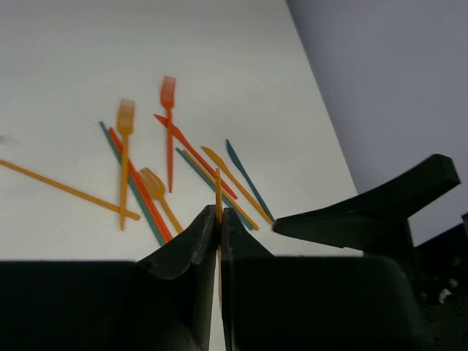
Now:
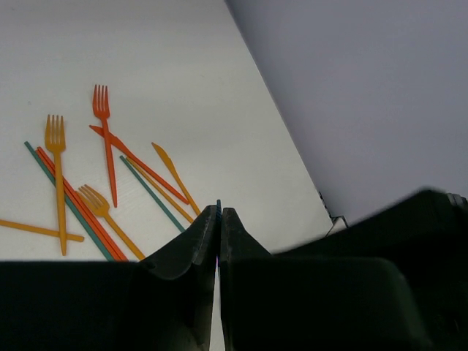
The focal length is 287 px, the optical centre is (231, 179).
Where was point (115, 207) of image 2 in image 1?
[169, 192]
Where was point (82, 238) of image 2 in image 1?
[138, 217]
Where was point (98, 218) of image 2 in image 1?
[154, 200]
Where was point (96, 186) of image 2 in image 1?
[155, 170]
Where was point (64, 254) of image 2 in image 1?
[122, 229]
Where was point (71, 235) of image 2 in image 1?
[129, 213]
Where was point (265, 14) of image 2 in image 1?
[327, 24]
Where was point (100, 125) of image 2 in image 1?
[164, 114]
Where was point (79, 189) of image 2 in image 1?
[140, 171]
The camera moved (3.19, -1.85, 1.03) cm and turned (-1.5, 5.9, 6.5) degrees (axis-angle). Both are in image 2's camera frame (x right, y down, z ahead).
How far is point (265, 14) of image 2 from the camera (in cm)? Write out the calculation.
Same point in image 1: (327, 24)
Lens distortion: small
With the camera's turn undone = (327, 24) rotated by (1.5, -5.9, -6.5) degrees = (278, 10)
Disparity in x = 278 - 265 = 13 px
Pixels from centre = 278 - 231 = 47 px
Depth = (focal length · move right - pixels from centre · move ahead) / disparity = (287 · 3.19 - 47 · 1.03) / 13 = (915.53 - 48.41) / 13 = 867.12 / 13 = 66.7 cm
